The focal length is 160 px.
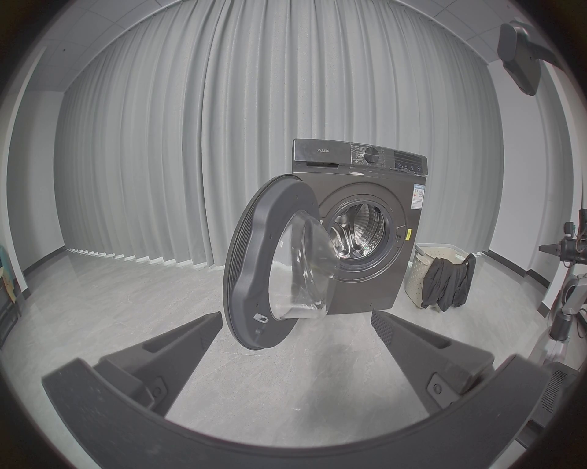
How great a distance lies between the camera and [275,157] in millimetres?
1030

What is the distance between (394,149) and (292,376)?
0.99 m

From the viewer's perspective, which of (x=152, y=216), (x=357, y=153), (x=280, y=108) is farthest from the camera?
(x=152, y=216)

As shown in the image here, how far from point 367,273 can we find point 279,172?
83.8cm

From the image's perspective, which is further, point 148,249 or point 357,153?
point 148,249

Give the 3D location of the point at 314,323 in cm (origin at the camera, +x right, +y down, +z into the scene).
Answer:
(10.8, 46.4, 76.0)

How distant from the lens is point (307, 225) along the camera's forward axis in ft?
1.22

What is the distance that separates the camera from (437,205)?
114.0cm

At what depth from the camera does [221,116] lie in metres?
0.89

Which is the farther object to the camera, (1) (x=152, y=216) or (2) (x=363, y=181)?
(1) (x=152, y=216)

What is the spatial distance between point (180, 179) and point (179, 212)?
0.890 ft

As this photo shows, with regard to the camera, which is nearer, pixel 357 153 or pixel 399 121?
pixel 357 153

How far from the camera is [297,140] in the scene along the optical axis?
20.80 inches

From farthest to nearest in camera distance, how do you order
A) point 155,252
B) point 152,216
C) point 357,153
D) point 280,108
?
point 155,252 → point 152,216 → point 280,108 → point 357,153

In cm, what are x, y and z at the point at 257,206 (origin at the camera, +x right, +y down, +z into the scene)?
(-5.9, -4.6, 26.1)

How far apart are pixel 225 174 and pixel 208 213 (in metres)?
0.31

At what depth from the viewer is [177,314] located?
0.73 metres

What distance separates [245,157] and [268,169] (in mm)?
187

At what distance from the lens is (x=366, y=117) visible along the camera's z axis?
0.91m

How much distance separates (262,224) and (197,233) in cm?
115.6

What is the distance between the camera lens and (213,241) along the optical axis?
1169mm

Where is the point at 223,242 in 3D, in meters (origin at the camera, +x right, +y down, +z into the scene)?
(-0.558, 0.065, 1.211)

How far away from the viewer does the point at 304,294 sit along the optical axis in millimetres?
310
